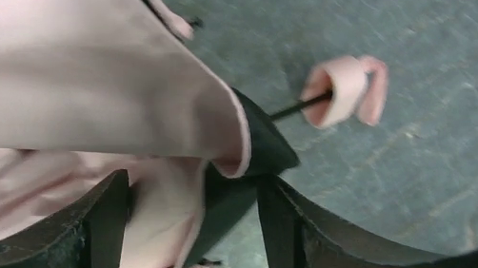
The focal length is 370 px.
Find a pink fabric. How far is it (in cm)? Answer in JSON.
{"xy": [343, 74], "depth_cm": 23.1}
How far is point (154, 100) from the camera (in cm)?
16.6
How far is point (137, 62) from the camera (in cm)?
16.9
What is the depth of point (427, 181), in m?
0.294
